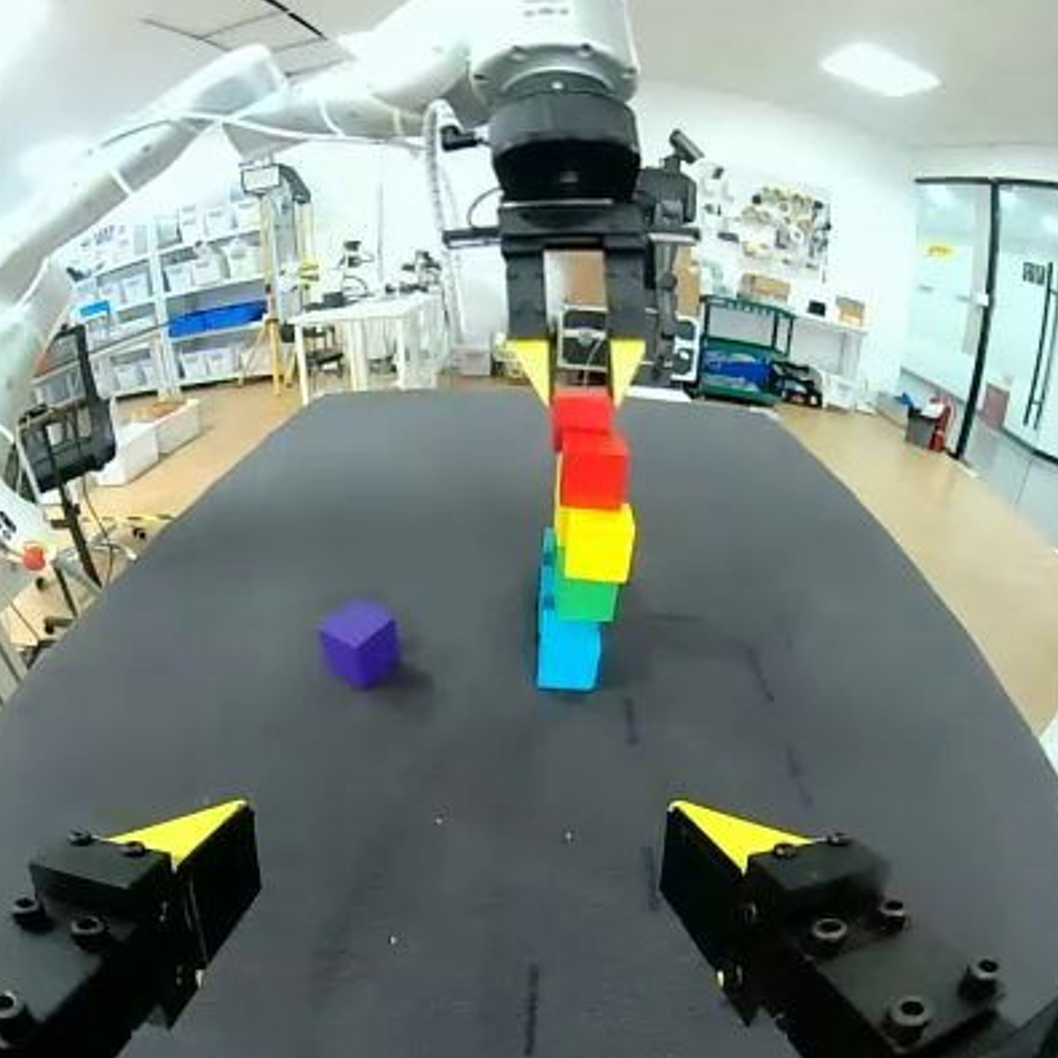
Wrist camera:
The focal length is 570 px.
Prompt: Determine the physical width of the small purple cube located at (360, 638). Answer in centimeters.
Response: I'd put it at 3.9 centimeters.

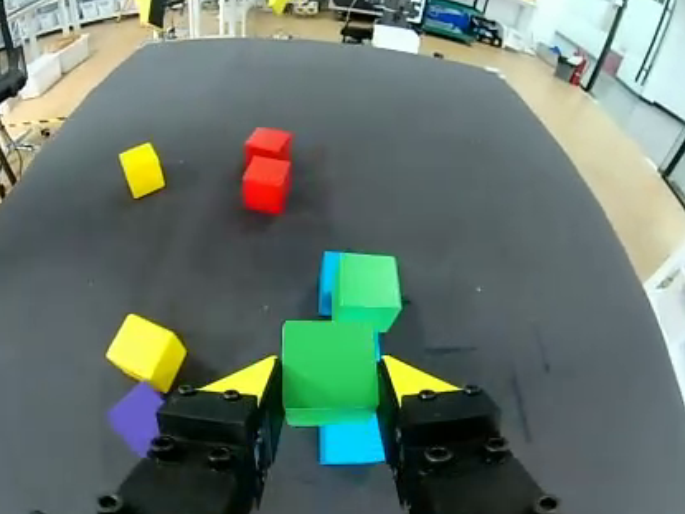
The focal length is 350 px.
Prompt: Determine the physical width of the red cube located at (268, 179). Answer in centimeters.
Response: I'd put it at 3.5 centimeters.

